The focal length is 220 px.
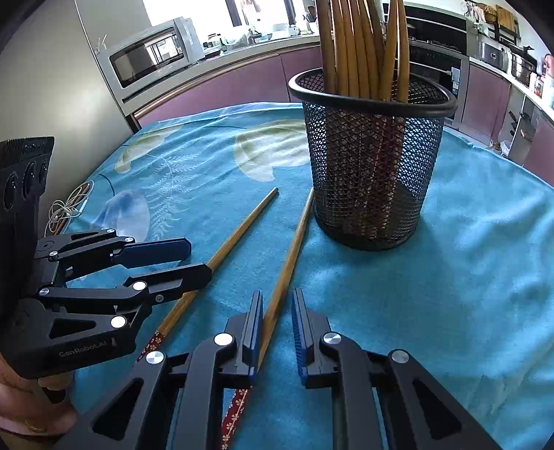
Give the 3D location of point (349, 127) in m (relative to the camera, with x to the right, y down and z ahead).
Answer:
(0.030, -0.042, 0.085)

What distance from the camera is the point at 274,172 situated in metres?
0.211

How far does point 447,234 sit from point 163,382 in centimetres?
18.7

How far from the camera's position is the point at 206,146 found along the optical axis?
11.01 inches

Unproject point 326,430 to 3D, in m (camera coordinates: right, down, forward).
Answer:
(0.025, 0.101, 0.074)

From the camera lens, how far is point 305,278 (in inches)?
5.32

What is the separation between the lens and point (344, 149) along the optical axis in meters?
0.096

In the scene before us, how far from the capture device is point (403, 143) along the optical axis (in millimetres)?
84

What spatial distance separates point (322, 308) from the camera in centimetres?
12.0

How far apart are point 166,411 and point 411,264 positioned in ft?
0.494

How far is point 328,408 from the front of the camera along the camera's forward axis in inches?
3.22

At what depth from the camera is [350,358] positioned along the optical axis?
0.065 m

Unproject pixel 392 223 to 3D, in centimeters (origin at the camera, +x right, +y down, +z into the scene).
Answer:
(7.0, -0.2, 12.2)

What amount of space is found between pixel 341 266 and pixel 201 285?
0.297 feet

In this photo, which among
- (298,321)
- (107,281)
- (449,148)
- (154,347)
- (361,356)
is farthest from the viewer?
(449,148)

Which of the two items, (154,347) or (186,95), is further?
(186,95)

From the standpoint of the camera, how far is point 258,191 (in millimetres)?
197

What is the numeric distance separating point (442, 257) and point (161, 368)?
0.550 ft

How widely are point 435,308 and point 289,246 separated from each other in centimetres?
10.5

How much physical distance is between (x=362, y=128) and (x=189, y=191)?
0.618ft

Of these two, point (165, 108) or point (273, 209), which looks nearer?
point (273, 209)

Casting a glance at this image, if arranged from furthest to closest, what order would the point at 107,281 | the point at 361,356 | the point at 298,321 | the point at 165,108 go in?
the point at 165,108 > the point at 107,281 > the point at 298,321 > the point at 361,356

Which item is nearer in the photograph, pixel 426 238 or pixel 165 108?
pixel 426 238
